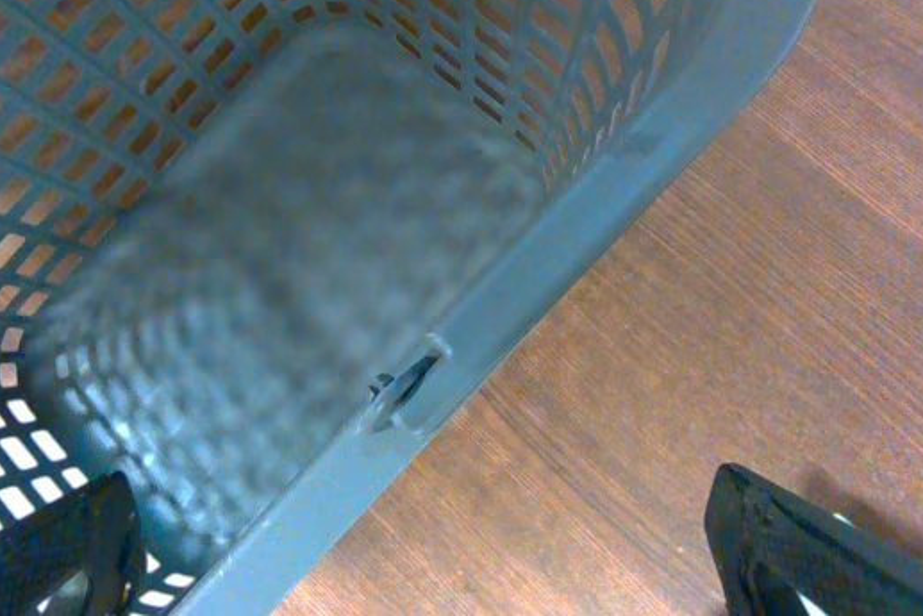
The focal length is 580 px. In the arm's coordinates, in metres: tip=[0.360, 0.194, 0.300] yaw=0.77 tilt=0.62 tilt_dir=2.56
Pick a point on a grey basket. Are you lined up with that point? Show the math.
Grey basket: at (45, 81)
Spot straight below the gripper: (494, 413)
Offset right in the picture ≈ -0.231 m
Offset up in the picture ≈ 0.175 m
Picture right, in the arm's axes = (cos(yaw), sin(yaw)) = (cos(0.77), sin(0.77)) = (0.718, 0.696)
Picture up, in the arm's axes = (-sin(yaw), cos(yaw)) = (-0.696, 0.718)
Move = offset right * picture right + offset up * picture up = -0.231 * (0.718, 0.696) + 0.175 * (-0.696, 0.718) = (-0.288, -0.035) m
Goal = tip + move = (0.360, 0.194) + (-0.288, -0.035) = (0.072, 0.159) m
Length of the move = sqrt((-0.288)^2 + (-0.035)^2) = 0.290 m
Lined up (within 0.02 m)? 0.290 >= 0.02, so no
